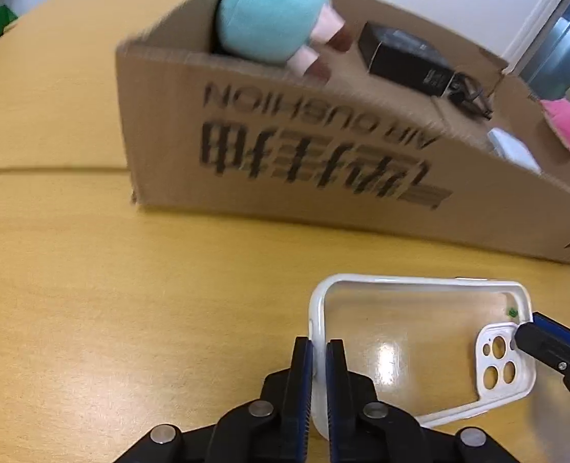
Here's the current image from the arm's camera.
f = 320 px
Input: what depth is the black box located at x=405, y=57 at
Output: It's 0.296 m away.
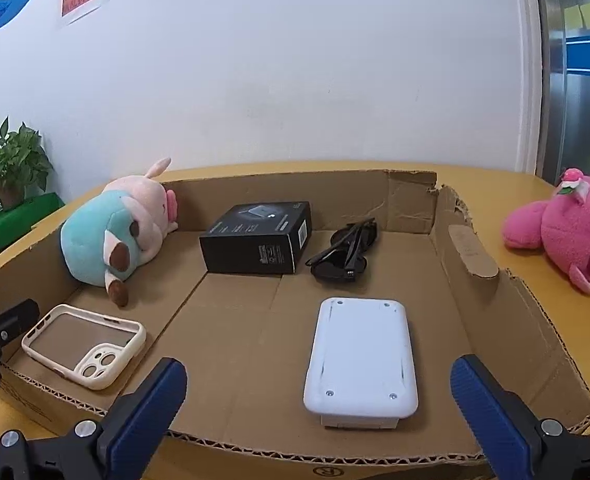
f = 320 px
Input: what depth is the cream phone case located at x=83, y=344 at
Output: It's 0.236 m away.
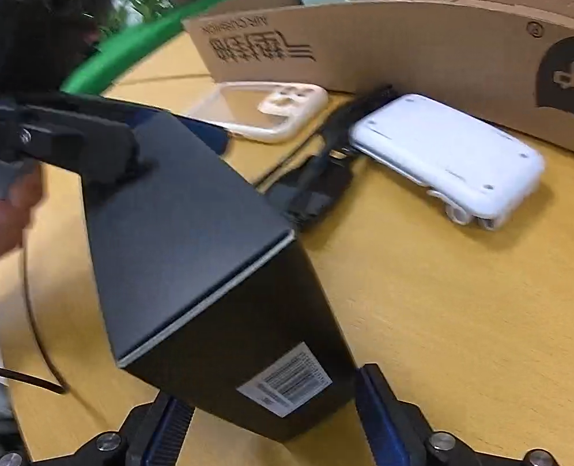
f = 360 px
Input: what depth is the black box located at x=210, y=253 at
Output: It's 0.071 m away.
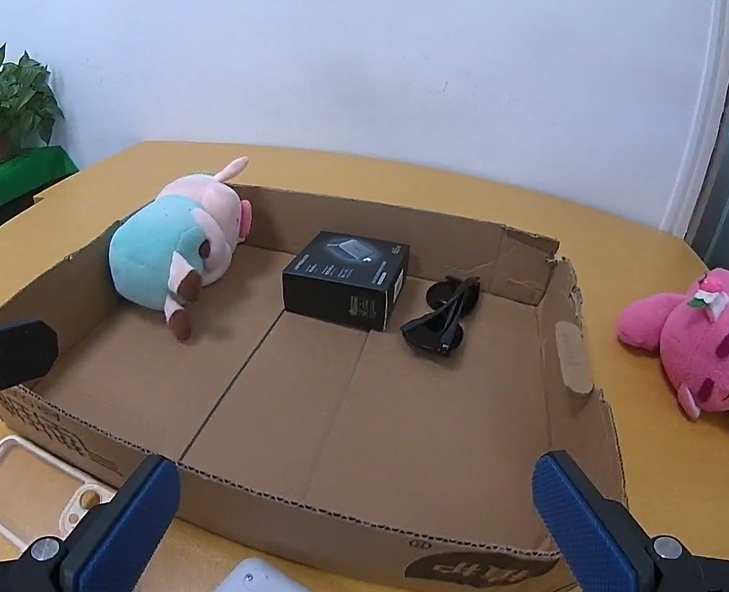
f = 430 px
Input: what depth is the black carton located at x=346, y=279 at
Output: It's 0.378 m away.
